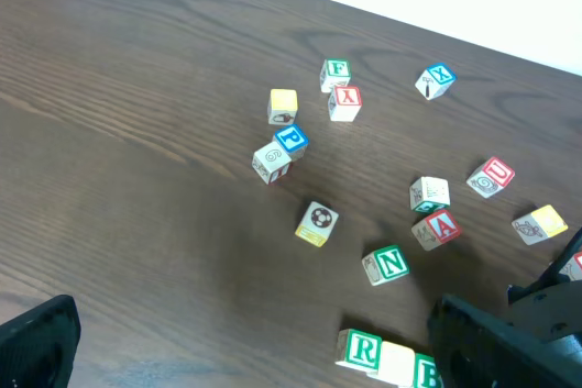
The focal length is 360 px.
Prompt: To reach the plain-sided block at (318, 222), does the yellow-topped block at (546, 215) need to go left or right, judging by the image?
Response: left

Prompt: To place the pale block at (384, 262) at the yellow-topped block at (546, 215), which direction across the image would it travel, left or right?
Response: right

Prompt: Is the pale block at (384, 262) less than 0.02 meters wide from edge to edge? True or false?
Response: false

